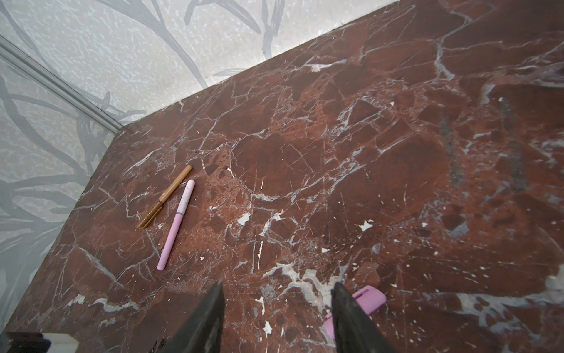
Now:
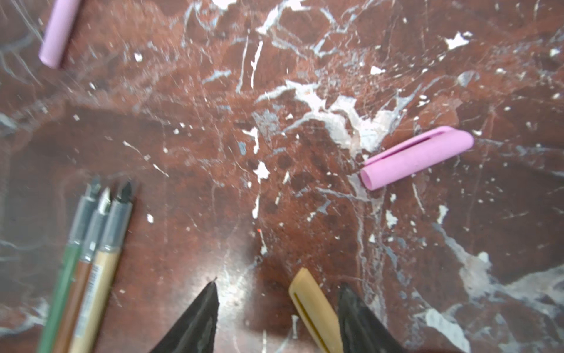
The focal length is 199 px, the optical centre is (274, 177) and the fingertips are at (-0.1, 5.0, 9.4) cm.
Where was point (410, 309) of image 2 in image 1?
out of view
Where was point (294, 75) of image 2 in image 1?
[280, 259]
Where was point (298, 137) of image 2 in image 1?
[286, 300]
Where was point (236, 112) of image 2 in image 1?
[251, 286]
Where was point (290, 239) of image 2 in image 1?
out of view
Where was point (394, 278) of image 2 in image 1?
out of view
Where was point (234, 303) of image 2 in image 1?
out of view
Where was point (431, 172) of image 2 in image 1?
[372, 319]
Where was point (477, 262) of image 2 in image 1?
out of view
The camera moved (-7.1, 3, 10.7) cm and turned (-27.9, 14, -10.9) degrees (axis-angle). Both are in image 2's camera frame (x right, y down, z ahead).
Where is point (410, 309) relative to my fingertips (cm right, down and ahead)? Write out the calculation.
Match in image 1: out of view, so can't triangulate
Depth by eye ≈ 11.2 cm
Right of the camera ≈ 7.7 cm
Down from the camera ≈ 6.9 cm
Offset = (right, down, depth) - fingertips = (7.7, 6.9, 11.2) - (-0.1, 5.0, 9.4) = (7.8, 1.9, 1.8) cm
Is that point where the fingertips would close? no
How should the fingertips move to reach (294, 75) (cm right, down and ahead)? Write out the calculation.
Match in image 1: (280, 259)
Lens distortion: small, but non-square pixels can throw off triangulation
Depth by eye ≈ 13.4 cm
Right of the camera ≈ 1.3 cm
Down from the camera ≈ -6.5 cm
Offset = (right, down, depth) - fingertips = (1.3, -6.5, 13.4) - (-0.1, 5.0, 9.4) = (1.4, -11.5, 4.0) cm
Is that point where the fingertips would close? no
